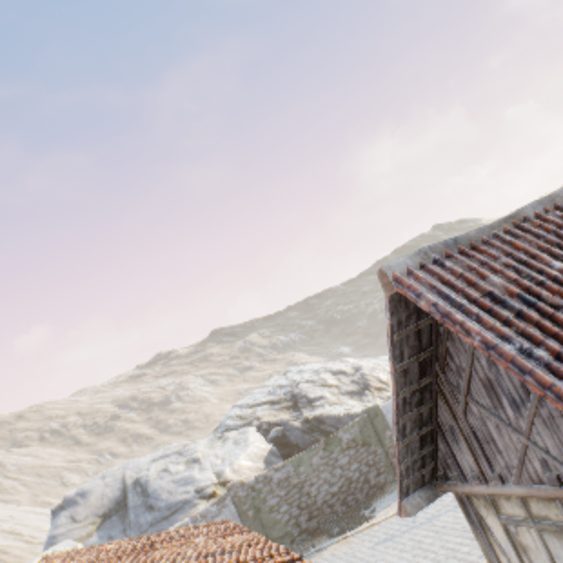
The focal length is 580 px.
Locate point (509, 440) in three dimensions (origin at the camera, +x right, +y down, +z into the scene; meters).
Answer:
(2.69, 1.84, 6.51)

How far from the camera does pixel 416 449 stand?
8.10 metres

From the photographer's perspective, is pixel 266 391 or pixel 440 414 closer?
pixel 440 414

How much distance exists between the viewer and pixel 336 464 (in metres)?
24.4

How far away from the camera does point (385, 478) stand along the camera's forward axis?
24556 mm

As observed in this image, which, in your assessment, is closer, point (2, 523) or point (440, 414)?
point (440, 414)

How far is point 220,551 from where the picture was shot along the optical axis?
424 inches

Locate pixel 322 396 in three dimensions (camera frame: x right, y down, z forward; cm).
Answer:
(260, 633, 3277)

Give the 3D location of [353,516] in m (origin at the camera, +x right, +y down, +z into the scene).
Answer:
(2.84, 8.53, 21.61)

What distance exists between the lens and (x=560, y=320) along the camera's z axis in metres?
5.19

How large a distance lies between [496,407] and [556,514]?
1.53 m

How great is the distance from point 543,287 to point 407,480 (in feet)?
12.7

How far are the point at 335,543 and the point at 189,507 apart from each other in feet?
20.3

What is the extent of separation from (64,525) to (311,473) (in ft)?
34.1

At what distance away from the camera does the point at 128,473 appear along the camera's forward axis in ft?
95.8

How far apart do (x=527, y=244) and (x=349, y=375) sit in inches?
1185

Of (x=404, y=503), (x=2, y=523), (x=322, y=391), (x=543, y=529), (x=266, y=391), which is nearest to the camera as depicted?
(x=543, y=529)

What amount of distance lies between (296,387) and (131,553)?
23481 mm

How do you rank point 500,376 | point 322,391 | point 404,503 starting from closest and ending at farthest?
point 500,376, point 404,503, point 322,391

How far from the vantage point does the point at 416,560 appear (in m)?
15.2

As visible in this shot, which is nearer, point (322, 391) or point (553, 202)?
point (553, 202)

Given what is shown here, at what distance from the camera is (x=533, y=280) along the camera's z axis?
230 inches

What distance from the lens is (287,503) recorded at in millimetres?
23553
